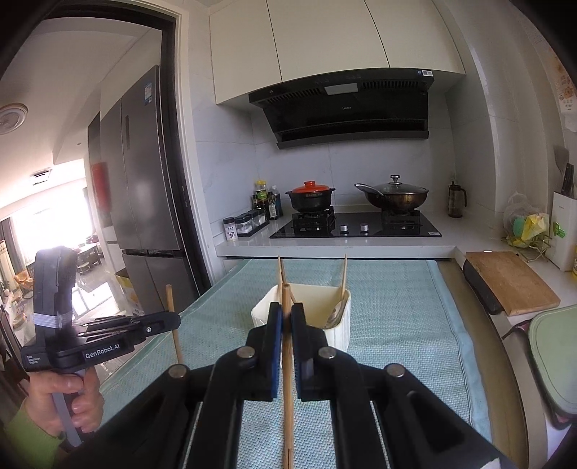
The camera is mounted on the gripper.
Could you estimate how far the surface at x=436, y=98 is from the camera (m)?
~0.825 m
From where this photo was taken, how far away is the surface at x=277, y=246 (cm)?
~89.4 cm
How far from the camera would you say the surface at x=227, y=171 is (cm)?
~108.9 cm
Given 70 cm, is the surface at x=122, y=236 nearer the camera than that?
no
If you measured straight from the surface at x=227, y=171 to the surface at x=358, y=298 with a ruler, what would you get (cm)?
~90.5 cm
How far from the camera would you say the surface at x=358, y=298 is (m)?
~0.572 m
